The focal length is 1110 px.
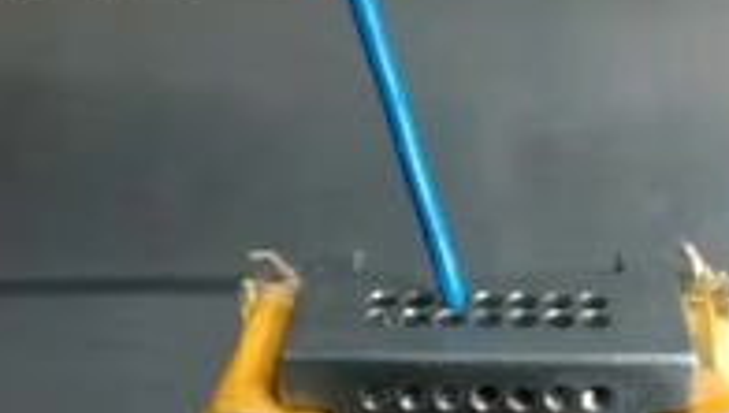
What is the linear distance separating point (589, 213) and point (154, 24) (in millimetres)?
105

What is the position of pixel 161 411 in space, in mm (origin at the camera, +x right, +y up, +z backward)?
(-48, -49, -273)

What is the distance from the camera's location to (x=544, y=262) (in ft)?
0.77

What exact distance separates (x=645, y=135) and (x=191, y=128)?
0.333ft

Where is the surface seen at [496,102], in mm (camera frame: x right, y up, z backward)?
(27, 22, -230)

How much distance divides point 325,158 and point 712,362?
141 mm

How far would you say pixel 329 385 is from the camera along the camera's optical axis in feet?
0.37

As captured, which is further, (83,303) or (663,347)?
(83,303)

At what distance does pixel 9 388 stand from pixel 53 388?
0.042ft

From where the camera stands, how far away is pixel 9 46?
269mm

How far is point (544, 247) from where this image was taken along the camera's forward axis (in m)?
0.23

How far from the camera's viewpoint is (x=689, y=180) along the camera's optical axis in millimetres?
219

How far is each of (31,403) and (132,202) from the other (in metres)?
0.06

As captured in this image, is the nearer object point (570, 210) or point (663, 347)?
point (663, 347)

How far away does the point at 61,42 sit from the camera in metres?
0.26

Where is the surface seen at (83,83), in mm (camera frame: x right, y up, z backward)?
(-63, 28, -264)

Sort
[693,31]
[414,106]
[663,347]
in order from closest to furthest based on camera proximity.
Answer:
[663,347] < [693,31] < [414,106]

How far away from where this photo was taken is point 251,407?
11.4 centimetres

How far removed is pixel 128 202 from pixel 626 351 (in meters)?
0.18

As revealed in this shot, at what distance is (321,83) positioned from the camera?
243mm

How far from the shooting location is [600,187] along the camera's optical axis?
22.6cm

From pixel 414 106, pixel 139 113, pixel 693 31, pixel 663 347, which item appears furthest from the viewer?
pixel 139 113
